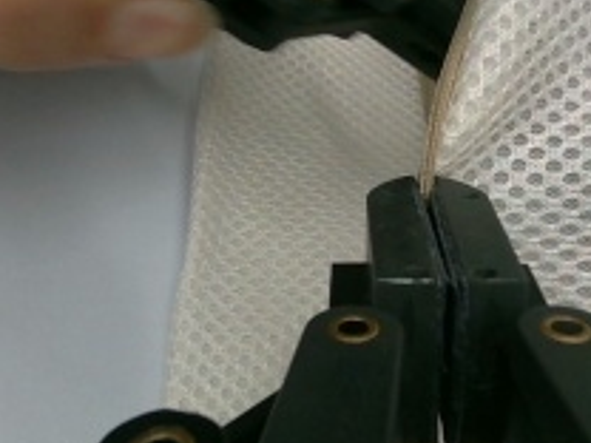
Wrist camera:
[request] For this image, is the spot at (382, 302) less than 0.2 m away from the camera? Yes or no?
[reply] Yes.
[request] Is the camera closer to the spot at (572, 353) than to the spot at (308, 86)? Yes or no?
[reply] Yes.
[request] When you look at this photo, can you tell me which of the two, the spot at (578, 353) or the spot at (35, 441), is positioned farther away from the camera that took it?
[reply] The spot at (35, 441).
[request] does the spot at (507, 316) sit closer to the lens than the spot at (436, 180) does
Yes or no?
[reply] Yes.
